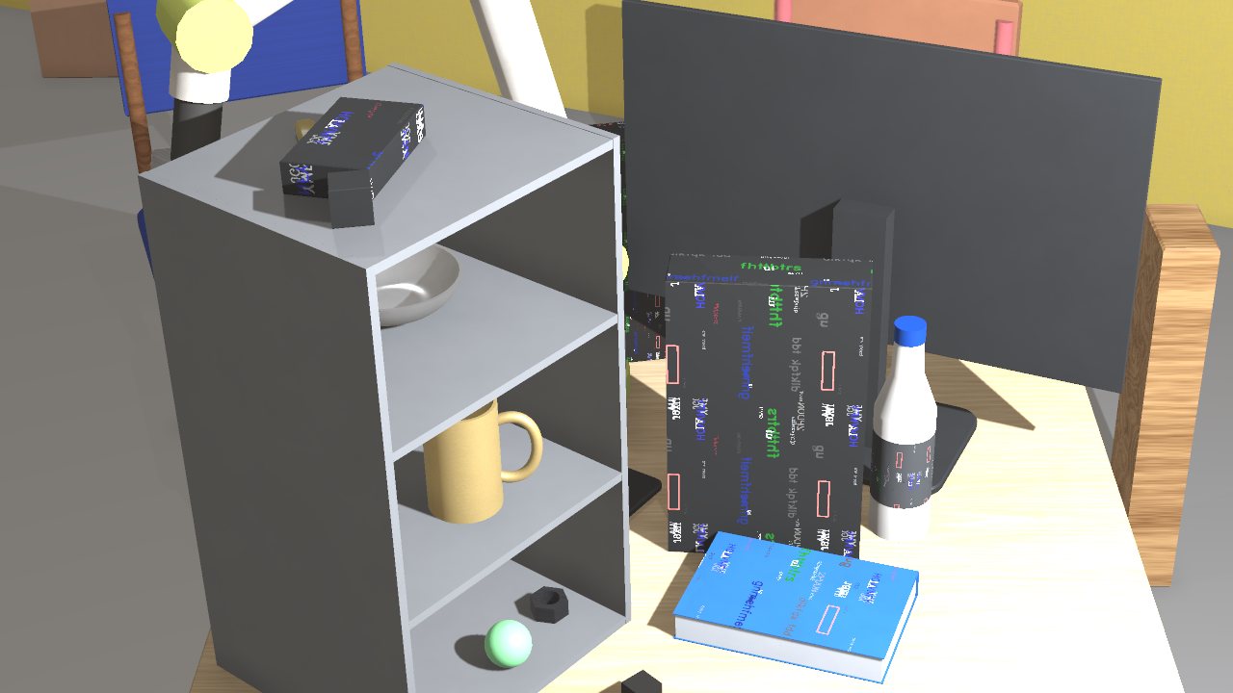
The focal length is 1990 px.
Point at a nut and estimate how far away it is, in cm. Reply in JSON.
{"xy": [549, 604], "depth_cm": 184.1}
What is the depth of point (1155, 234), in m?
2.970
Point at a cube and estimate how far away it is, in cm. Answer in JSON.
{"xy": [350, 198], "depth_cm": 146.6}
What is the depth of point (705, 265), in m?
1.820
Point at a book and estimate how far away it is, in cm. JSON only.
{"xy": [798, 606], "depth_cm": 182.4}
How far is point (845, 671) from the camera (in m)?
1.783
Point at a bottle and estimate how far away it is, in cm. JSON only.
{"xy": [903, 441], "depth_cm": 189.4}
